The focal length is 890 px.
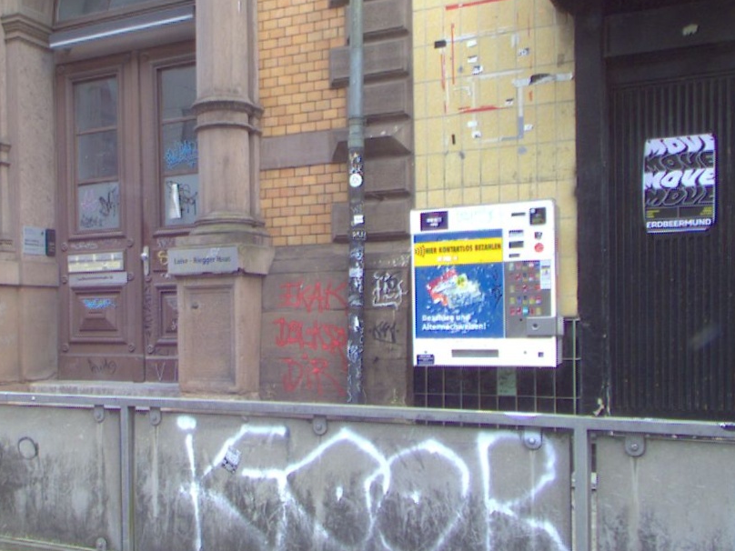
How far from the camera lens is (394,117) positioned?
6738mm

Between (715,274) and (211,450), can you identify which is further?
(715,274)

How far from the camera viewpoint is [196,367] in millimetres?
6721

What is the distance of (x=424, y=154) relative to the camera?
22.2ft

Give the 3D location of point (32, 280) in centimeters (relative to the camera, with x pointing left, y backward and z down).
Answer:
(313, -801, 3)

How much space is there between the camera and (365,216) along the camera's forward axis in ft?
21.6

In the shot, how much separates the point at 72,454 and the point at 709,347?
4183 millimetres

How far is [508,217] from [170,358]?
3483mm

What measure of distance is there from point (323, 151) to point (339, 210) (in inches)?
19.2

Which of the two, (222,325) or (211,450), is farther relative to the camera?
(222,325)

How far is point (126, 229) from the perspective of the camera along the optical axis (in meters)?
8.15

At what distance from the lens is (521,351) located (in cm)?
596

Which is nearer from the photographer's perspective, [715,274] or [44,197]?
[715,274]

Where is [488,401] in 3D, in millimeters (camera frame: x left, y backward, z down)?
(-818, -6399, 849)

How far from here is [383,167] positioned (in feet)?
22.2

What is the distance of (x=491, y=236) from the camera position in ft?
19.8

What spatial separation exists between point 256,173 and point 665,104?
290 cm

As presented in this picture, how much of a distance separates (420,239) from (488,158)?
85 cm

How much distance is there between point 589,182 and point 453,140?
0.98 metres

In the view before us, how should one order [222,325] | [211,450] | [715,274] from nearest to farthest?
[211,450] < [715,274] < [222,325]

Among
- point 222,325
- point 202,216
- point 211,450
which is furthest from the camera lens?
point 202,216

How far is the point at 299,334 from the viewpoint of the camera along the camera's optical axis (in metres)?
6.76

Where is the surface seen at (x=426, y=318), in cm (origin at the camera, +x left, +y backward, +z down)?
(-38, -616, 29)
